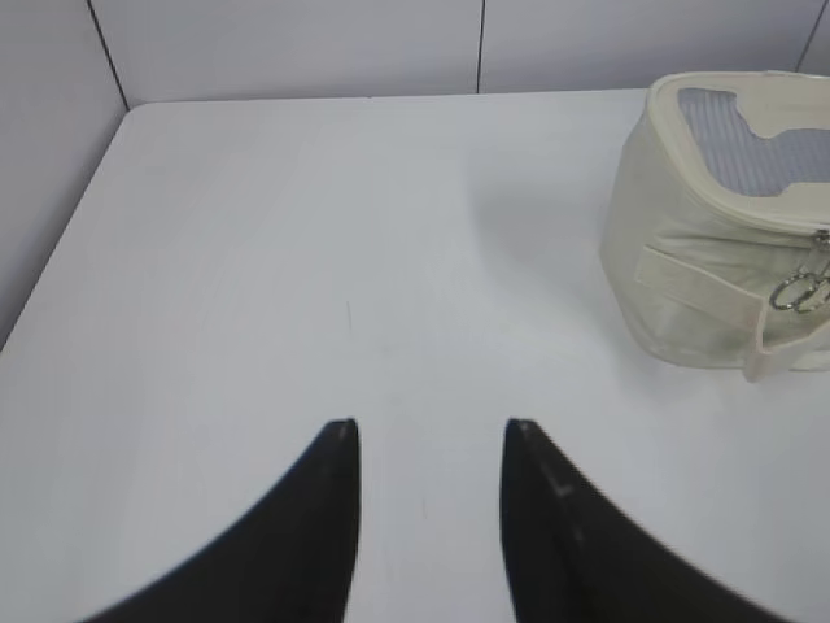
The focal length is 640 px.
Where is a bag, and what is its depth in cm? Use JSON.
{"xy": [716, 252], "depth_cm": 37.0}
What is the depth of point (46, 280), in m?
0.499
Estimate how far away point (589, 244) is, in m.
0.523
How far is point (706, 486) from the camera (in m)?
0.375
